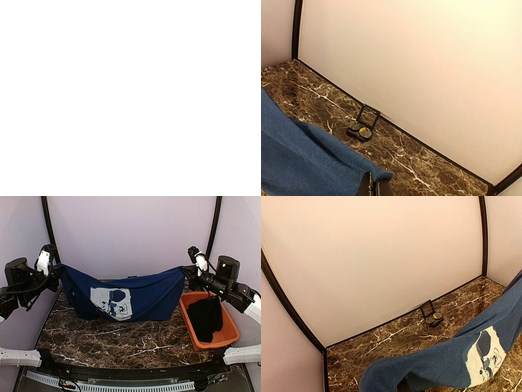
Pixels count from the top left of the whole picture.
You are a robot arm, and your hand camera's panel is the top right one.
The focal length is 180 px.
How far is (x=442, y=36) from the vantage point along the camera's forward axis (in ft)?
1.67

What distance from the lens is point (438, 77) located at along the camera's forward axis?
0.57 meters

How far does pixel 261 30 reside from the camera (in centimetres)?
63.5

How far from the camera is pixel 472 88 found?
0.52m

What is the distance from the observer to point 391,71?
64.3 cm

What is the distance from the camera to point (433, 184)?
52.9 centimetres

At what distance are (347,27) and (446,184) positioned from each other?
27.14 inches

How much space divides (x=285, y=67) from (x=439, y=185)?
2.781 feet

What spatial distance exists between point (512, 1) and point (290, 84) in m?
0.86

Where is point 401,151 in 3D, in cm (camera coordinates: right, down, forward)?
(3.7, 18.7, 60.5)

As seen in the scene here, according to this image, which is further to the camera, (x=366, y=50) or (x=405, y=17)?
(x=366, y=50)

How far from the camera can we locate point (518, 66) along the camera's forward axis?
428 mm

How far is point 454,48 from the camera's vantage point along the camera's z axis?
0.51 metres

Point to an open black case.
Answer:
[358, 128]

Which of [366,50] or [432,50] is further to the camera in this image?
[366,50]

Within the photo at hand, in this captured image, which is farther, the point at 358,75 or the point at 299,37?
the point at 299,37

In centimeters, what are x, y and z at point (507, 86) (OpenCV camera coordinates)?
(35.3, -3.0, 46.6)

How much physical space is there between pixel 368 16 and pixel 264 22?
50.7 centimetres
